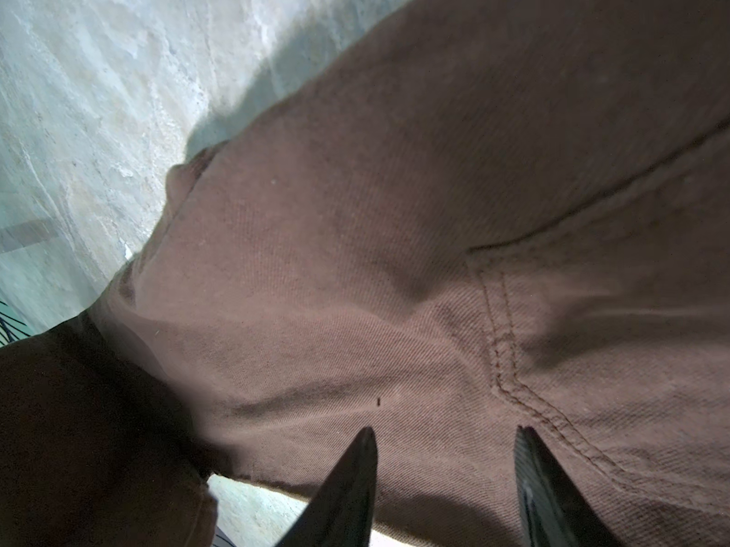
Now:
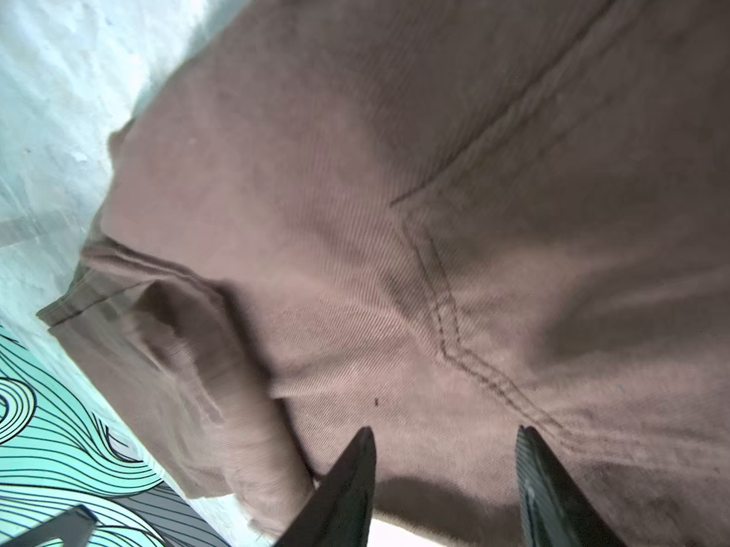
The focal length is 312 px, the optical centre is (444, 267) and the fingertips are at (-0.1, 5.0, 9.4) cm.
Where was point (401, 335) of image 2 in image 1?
[449, 361]
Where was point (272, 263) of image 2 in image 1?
[328, 293]
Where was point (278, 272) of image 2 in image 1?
[334, 302]
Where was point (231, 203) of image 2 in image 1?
[302, 240]
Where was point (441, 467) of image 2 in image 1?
[477, 492]
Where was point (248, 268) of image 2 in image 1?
[302, 296]
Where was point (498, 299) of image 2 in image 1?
[562, 340]
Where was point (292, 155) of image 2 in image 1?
[379, 202]
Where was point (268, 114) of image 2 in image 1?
[362, 165]
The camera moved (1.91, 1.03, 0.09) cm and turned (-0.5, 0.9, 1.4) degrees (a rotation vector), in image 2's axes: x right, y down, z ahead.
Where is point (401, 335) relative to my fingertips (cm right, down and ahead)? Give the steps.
Same point in image 1: (449, 361)
Lens distortion: small
Corrected for the turn = (449, 361) rotated by (0.5, -0.9, -1.4) degrees = (446, 358)
Shift in x = 446 - 401 = 45 px
Pixels from centre = 446 - 444 = 2 px
Depth = (focal length · move right - pixels from centre · move ahead) / shift = (312 · 1.91 - 2 · 0.09) / 45 = (595.92 - 0.18) / 45 = 595.74 / 45 = 13.2 cm
Right of the camera ≈ -1.8 cm
Down from the camera ≈ 2.7 cm
Offset = (right, down, depth) - fingertips = (-1.8, 2.7, 13.2) - (-0.1, 5.0, 9.4) = (-1.7, -2.3, 3.8) cm
Would the fingertips close on that exact spot? no
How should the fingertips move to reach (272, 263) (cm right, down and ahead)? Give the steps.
Same point in image 1: (328, 293)
Lens distortion: small
Corrected for the turn = (328, 293) rotated by (0.5, -0.9, -1.4) degrees = (323, 293)
Shift in x = 323 - 272 = 51 px
Pixels from centre = 323 - 444 = -121 px
Depth = (focal length · move right - pixels from centre · move ahead) / shift = (312 · 1.91 - (-121) · 0.09) / 51 = (595.92 - (-10.89)) / 51 = 606.81 / 51 = 11.9 cm
Right of the camera = (x - centre x) · depth / focal length = (272 - 444) · 11.9 / 312 = -6.6 cm
Down from the camera = (y - centre y) · depth / focal length = (263 - 267) · 11.9 / 312 = -0.2 cm
Offset = (right, down, depth) - fingertips = (-6.6, -0.2, 11.9) - (-0.1, 5.0, 9.4) = (-6.5, -5.2, 2.5) cm
Would the fingertips close on that exact spot? no
